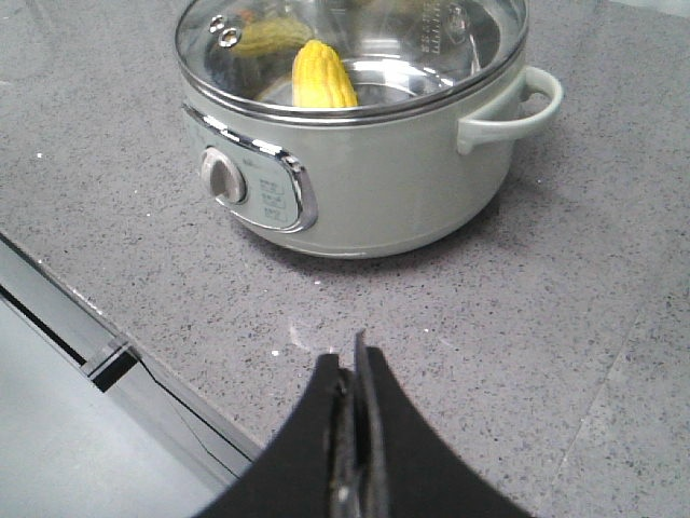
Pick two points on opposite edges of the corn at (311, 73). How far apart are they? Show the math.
True span ≈ 4.3 cm
Opposite edges: (292, 75), (347, 72)
Span in the image = √((347 − 292)² + (75 − 72)²) = 55 px
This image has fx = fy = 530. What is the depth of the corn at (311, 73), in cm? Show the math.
Depth = focal length × true span ÷ span in the image = 530 × 4.3 ÷ 55 = 41.4 cm
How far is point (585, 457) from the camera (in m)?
0.294
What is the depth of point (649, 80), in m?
0.522
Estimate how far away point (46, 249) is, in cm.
43.7
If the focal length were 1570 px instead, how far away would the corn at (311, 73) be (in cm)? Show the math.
Depth = focal length × true span ÷ span in the image = 1570 × 4.3 ÷ 55 = 122.7 cm
